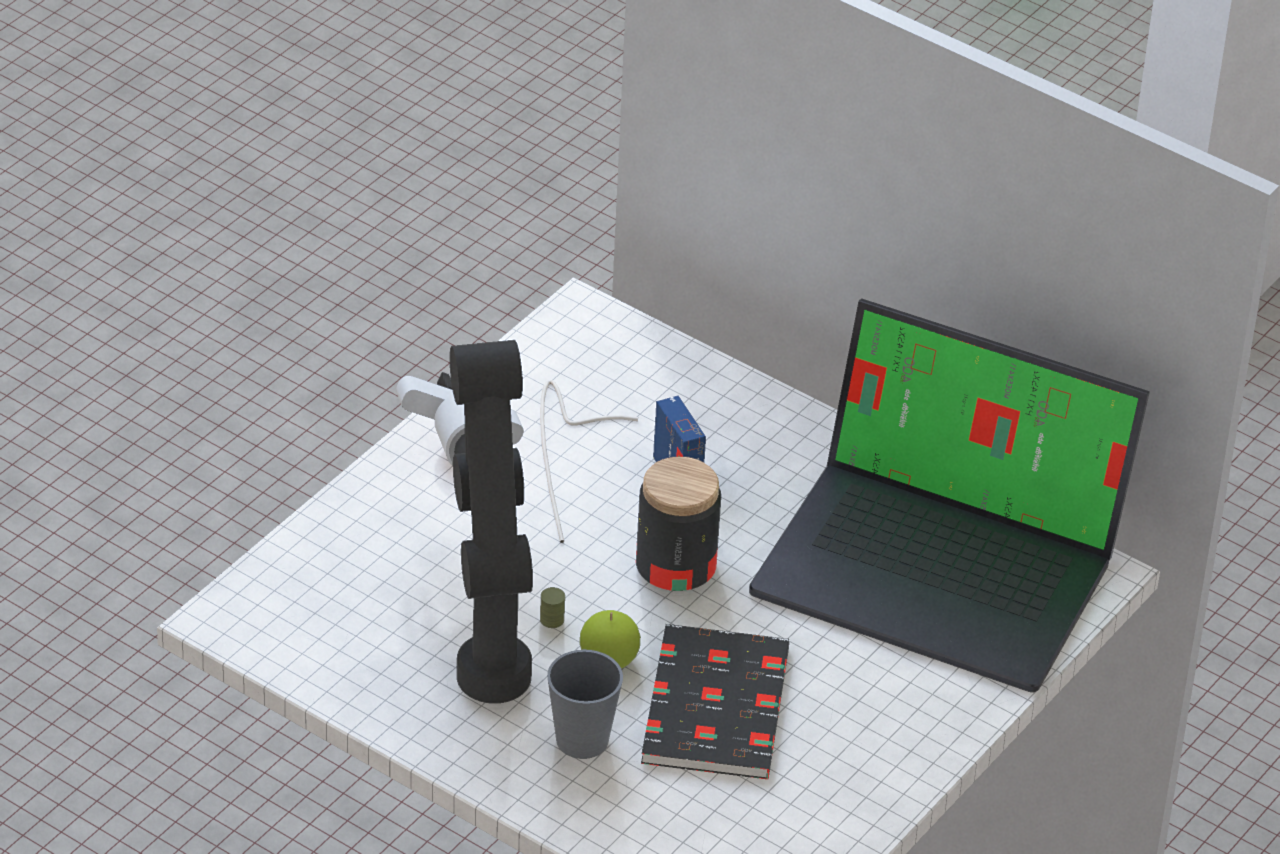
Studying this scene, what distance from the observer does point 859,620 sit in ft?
15.725

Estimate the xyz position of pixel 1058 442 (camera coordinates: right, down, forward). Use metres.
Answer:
(0.454, 0.017, 4.851)

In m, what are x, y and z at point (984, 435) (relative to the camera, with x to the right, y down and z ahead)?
(0.377, 0.009, 4.884)

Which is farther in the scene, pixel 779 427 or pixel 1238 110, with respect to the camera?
pixel 1238 110

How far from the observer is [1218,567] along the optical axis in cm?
623.1

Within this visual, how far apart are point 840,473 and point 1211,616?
1334mm

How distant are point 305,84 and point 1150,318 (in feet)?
7.971

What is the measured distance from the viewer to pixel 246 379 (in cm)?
644.5

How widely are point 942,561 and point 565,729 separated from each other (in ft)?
1.663

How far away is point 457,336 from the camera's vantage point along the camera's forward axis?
6.534 m

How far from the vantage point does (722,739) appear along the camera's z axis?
4648mm

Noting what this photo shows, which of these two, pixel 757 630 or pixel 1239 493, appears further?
pixel 1239 493

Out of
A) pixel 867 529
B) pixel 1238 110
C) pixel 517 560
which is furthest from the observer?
pixel 1238 110

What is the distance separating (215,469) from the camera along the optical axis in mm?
6300

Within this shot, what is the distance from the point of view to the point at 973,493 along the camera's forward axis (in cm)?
491.6

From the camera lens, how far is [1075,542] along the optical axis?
4.889 metres

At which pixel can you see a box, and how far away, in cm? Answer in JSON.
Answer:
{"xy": [677, 432], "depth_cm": 489.7}

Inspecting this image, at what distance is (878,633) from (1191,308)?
0.483 m

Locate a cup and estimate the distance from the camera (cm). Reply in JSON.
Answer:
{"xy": [584, 701], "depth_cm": 457.1}
